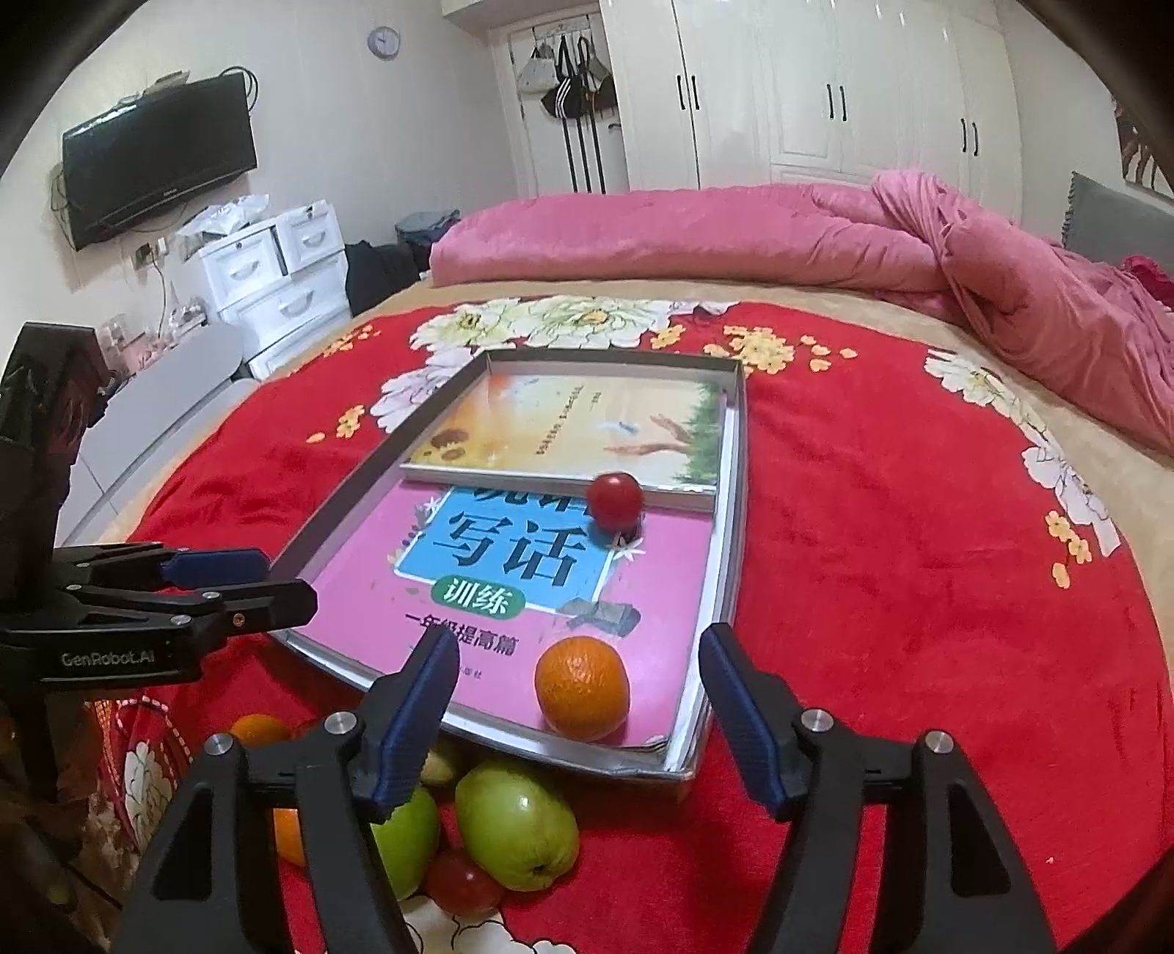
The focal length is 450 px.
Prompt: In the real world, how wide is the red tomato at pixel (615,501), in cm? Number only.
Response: 2.9

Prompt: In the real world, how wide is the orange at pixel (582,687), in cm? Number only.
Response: 3.2

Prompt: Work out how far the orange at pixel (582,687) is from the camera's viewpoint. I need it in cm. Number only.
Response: 13.9

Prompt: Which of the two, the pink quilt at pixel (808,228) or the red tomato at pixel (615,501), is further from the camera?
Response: pink quilt

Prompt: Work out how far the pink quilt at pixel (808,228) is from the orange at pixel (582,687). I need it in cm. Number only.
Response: 72.5

